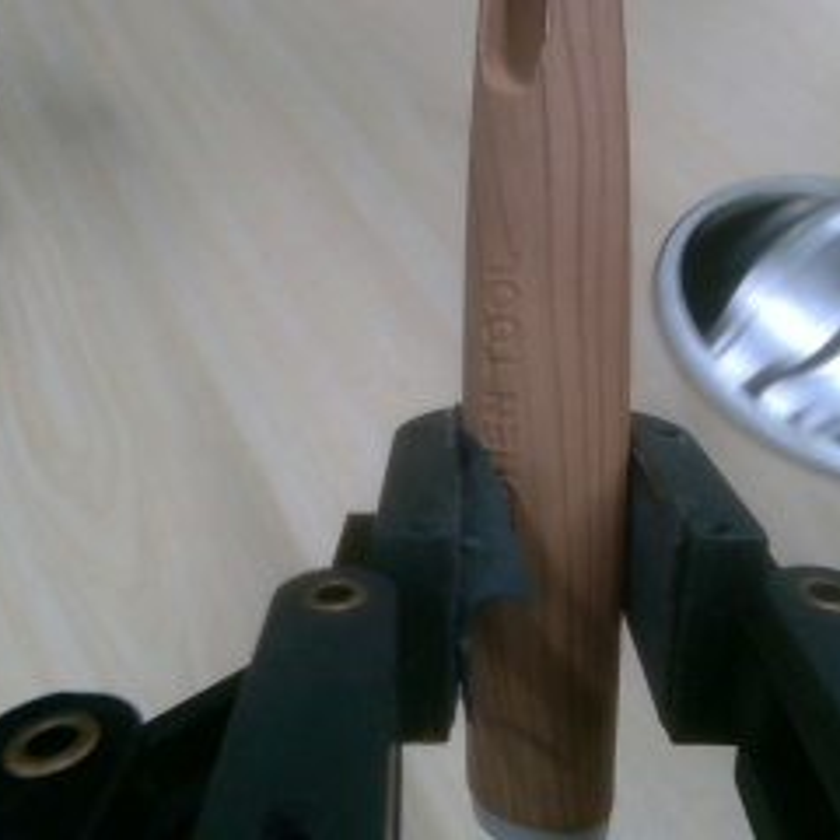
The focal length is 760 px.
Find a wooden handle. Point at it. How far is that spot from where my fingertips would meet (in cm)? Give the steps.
Where the fingertips would meet: at (523, 478), depth: about 11.2 cm
Wooden handle: at (547, 330), depth: about 8.5 cm
Ahead = object depth - fingertip depth = 8.5 - 11.2 = -2.7 cm
Right of the fingertips: about 0.0 cm
Down from the fingertips: about -1.8 cm
Straight-line distance = sqrt(ahead^2 + right^2 + down^2) = sqrt((-2.7)^2 + 0.0^2 + (-1.8)^2) = 3.2 cm
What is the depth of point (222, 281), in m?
0.278
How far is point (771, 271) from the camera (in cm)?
28.2
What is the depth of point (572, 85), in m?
0.083
